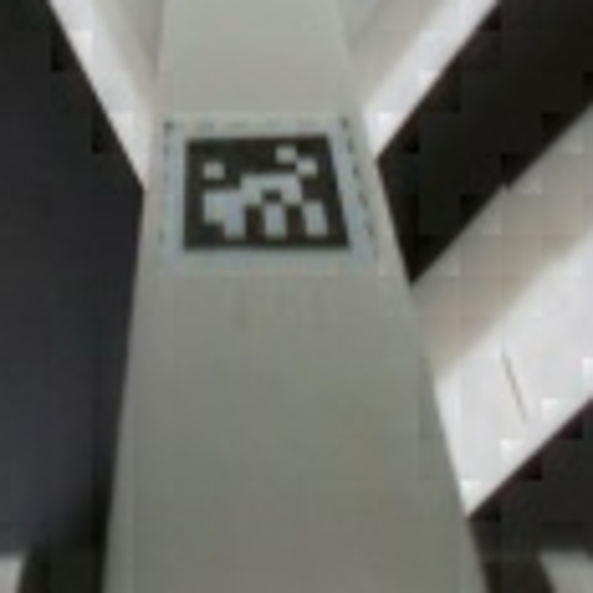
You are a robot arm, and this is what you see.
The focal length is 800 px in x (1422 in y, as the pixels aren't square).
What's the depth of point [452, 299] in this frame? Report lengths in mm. 199 mm from the camera.
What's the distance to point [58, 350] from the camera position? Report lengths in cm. 20.6 cm or so.
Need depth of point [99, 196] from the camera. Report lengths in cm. It's roughly 19.9 cm from the lens.
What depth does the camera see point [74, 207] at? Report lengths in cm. Close to 19.9 cm.
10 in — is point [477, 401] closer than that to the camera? Yes
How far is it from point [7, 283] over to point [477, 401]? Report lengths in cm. Straight line: 11.6 cm.
